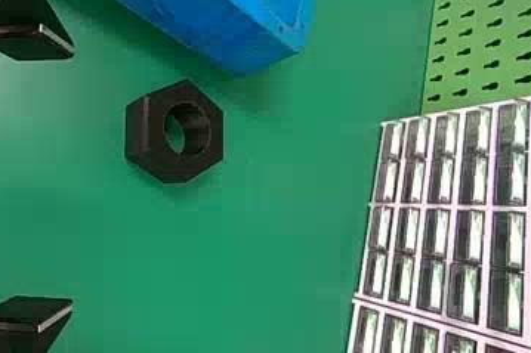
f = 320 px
Prompt: Does the nut fit in 40 mm of space side to side? (Y/N)
Response: N

Prompt: Find which of the green pegboard at (482, 68) and the nut lies farther from the camera.
Response: the green pegboard

